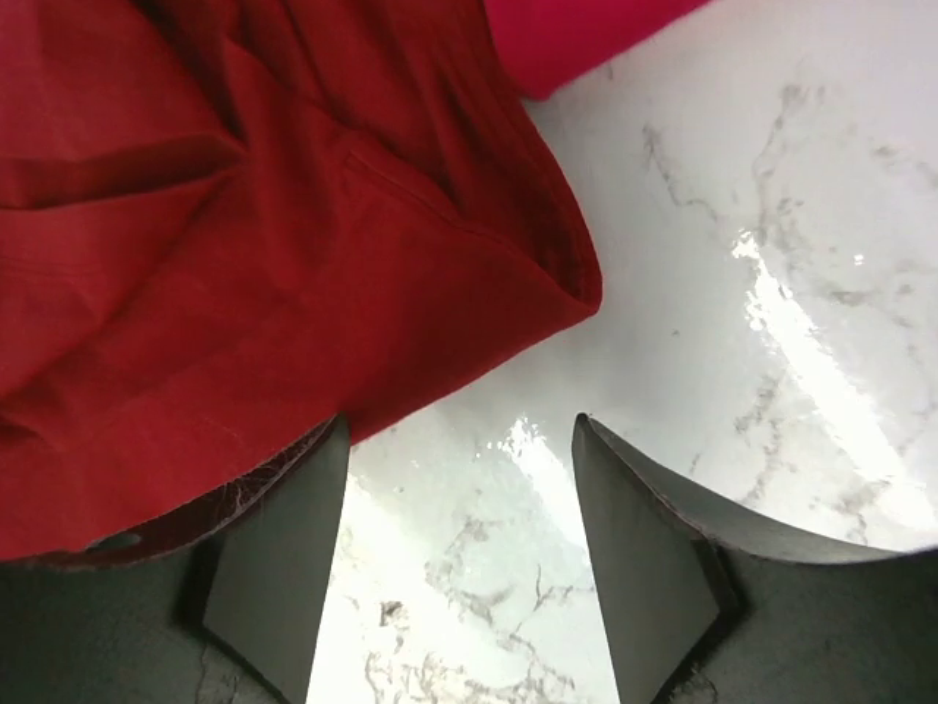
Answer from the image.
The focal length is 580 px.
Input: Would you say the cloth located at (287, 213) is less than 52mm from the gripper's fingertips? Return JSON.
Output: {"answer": false}
